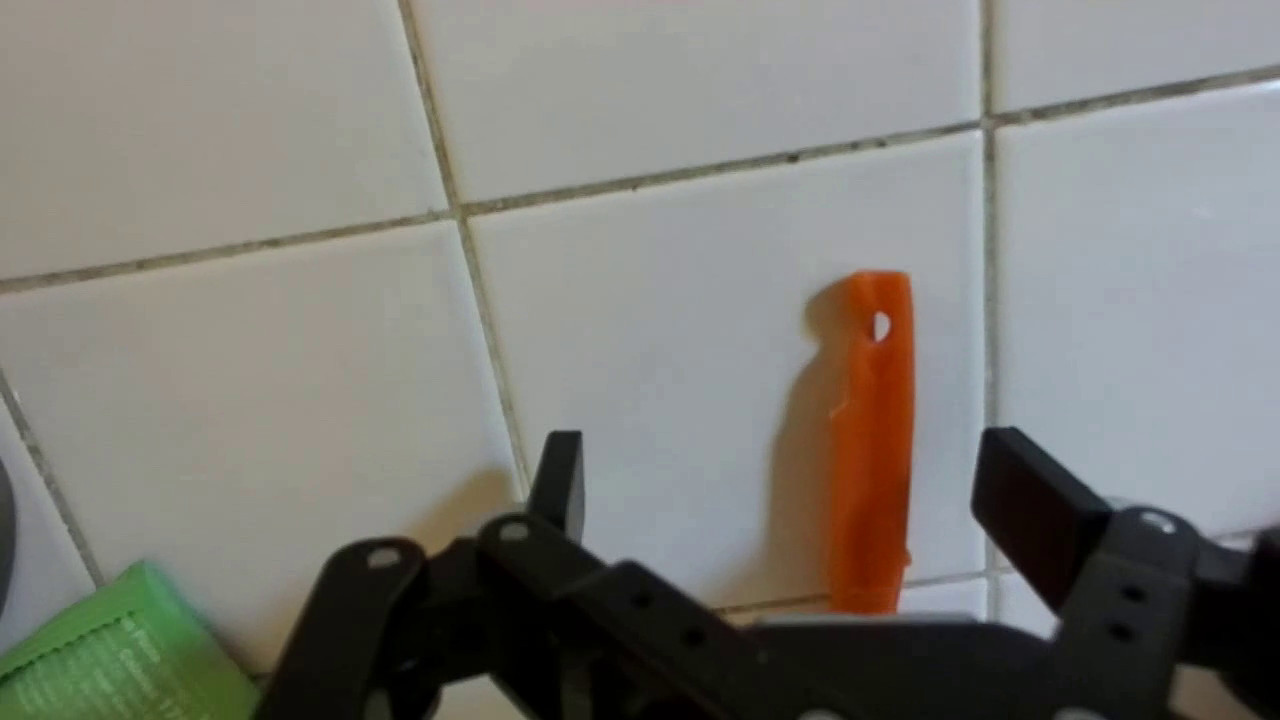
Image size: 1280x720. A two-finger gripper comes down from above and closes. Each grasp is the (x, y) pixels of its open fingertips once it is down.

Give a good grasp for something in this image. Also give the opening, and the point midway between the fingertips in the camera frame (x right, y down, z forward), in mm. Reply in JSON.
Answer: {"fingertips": [[777, 441], [951, 428]], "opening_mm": 40, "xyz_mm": [50, 16, 169]}

